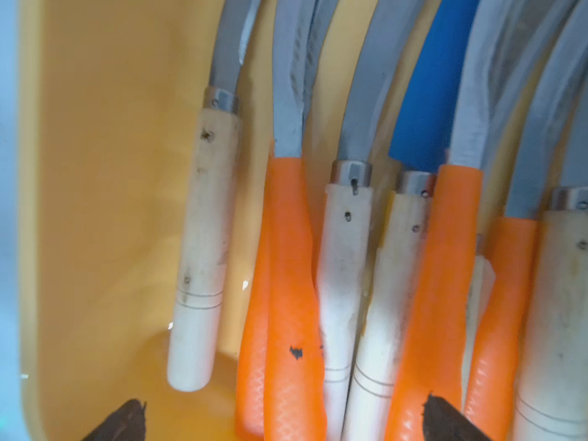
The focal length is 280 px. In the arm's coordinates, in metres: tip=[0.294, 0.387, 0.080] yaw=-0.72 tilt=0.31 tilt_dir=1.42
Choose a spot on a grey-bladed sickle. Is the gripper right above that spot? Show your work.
Grey-bladed sickle: pixel (562, 74)
Going straight down, the gripper lands at: (277, 354)
Gap right in the picture ≈ 0.101 m
Gap up in the picture ≈ 0.108 m
Picture right, in the arm's axes = (cos(yaw), sin(yaw)) = (cos(-0.72), sin(-0.72)) = (0.752, -0.659)
Picture up, in the arm's axes = (-sin(yaw), cos(yaw)) = (0.659, 0.752)
Move = gap right · picture right + gap up · picture up = 0.101 · (0.752, -0.659) + 0.108 · (0.659, 0.752) = (0.147, 0.015) m
New position = tip + move = (0.294, 0.387) + (0.147, 0.015) = (0.441, 0.402) m
Distance to move = √(0.147² + 0.015²) = 0.148 m
Lined up (within 0.02 m)? 0.148 ≥ 0.02, so no
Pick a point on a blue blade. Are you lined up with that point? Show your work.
Blue blade: pixel (421, 139)
Going straight down, the gripper lands at: (277, 354)
Gap right in the picture ≈ 0.056 m
Gap up in the picture ≈ 0.088 m
Picture right, in the arm's axes = (cos(yaw), sin(yaw)) = (cos(-0.72), sin(-0.72)) = (0.752, -0.659)
Picture up, in the arm's axes = (-sin(yaw), cos(yaw)) = (0.659, 0.752)
Move = gap right · picture right + gap up · picture up = 0.056 · (0.752, -0.659) + 0.088 · (0.659, 0.752) = (0.100, 0.029) m
New position = tip + move = (0.294, 0.387) + (0.100, 0.029) = (0.394, 0.416) m
Distance to move = √(0.100² + 0.029²) = 0.104 m
Lined up (within 0.02 m)? 0.104 ≥ 0.02, so no
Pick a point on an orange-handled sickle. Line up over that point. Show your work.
Orange-handled sickle: pixel (429, 373)
Going straight down, the gripper lands at: (277, 354)
Gap right in the picture ≈ 0.059 m
Gap up in the picture ≈ 0.004 m
Picture right, in the arm's axes = (cos(yaw), sin(yaw)) = (cos(-0.72), sin(-0.72)) = (0.752, -0.659)
Picture up, in the arm's axes = (-sin(yaw), cos(yaw)) = (0.659, 0.752)
Move = gap right · picture right + gap up · picture up = 0.059 · (0.752, -0.659) + 0.004 · (0.659, 0.752) = (0.047, -0.036) m
New position = tip + move = (0.294, 0.387) + (0.047, -0.036) = (0.341, 0.351) m
Distance to move = √(0.047² + (-0.036)²) = 0.059 m
Already lined up (within 0.02 m)? 0.059 ≥ 0.02, so no
